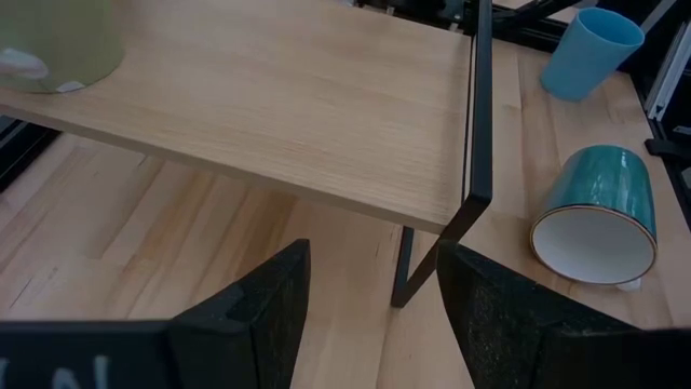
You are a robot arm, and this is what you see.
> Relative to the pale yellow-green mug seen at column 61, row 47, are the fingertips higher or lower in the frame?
Lower
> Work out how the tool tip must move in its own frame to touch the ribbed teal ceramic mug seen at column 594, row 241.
Right 217 mm, down 92 mm and forward 192 mm
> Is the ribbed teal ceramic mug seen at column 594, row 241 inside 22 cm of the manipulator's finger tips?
No
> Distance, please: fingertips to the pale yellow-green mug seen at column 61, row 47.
Approx. 212 mm
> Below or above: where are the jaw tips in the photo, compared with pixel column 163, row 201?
Below
